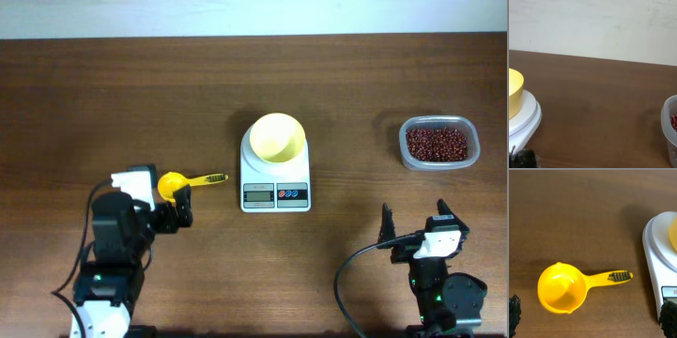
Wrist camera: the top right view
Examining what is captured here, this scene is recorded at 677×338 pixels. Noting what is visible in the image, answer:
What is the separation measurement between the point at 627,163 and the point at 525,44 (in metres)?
0.521

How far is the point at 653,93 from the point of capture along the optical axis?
1.497 ft

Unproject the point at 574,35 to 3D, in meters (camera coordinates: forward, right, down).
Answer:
(0.628, -0.051, -0.142)

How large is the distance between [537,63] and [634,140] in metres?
0.385

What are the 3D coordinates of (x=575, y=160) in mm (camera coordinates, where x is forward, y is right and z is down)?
(309, -24, 110)

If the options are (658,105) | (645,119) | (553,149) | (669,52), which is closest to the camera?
(553,149)

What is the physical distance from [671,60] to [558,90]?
33.3cm

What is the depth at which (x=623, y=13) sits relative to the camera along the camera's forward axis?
559 mm

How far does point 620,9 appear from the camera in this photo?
556 mm

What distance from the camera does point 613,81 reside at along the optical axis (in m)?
0.513

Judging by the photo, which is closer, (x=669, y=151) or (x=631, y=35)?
(x=669, y=151)

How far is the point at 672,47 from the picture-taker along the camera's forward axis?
566 mm

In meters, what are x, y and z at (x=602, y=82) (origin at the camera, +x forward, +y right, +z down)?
(0.511, 0.026, -0.004)

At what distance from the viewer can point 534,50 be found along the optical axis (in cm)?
68.7

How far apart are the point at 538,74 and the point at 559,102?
14.3 centimetres

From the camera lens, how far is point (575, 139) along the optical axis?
1.138ft

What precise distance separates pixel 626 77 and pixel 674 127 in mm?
258

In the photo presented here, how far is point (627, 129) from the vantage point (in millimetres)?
358

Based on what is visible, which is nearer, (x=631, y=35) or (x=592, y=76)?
(x=592, y=76)

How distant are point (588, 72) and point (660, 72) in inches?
7.78

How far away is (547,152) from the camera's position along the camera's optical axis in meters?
0.327

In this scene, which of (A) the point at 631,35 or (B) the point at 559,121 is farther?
(A) the point at 631,35

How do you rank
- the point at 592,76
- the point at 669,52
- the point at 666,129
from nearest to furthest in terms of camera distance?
1. the point at 666,129
2. the point at 592,76
3. the point at 669,52
